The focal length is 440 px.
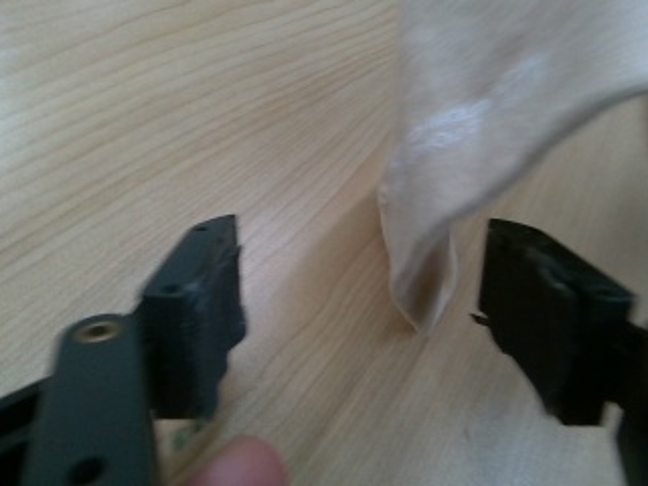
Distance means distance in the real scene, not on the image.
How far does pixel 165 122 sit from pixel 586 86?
12.9cm

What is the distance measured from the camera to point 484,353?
134 mm

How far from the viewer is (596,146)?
230 millimetres

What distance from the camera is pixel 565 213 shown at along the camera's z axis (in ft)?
0.619

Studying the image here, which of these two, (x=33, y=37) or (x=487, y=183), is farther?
(x=33, y=37)

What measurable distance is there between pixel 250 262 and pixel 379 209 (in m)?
0.053

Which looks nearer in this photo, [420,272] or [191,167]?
[420,272]

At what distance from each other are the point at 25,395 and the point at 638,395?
0.295 ft

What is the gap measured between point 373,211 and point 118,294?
8.6 centimetres

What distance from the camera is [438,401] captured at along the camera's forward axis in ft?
0.396

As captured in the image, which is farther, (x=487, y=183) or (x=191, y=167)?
(x=191, y=167)

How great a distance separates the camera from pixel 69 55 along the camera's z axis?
0.158 metres

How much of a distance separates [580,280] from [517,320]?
18 mm

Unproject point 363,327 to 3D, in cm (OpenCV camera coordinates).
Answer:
(1.1, 2.4, 12.7)

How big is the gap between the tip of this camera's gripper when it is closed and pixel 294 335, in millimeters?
25

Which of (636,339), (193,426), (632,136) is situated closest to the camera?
(636,339)

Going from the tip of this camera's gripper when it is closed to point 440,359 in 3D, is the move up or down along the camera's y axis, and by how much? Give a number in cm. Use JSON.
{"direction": "down", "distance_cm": 2.6}

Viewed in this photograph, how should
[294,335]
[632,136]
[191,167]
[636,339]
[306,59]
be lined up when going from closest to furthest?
[636,339]
[294,335]
[191,167]
[306,59]
[632,136]

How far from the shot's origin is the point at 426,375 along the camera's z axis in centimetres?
12.5

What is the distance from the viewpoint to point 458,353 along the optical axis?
13.2 centimetres

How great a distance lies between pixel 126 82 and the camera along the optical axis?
15.9 cm

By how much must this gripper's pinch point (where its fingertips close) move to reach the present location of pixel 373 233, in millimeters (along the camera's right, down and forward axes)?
(9, -11, 36)

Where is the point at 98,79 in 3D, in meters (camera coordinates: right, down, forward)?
(-0.081, -0.058, 0.155)

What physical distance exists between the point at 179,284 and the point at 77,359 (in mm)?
17

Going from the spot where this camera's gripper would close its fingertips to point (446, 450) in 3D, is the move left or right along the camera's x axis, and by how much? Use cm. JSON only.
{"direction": "right", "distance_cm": 2.4}

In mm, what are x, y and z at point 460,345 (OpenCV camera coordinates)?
(41, 31, 133)

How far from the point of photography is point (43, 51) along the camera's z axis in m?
0.156
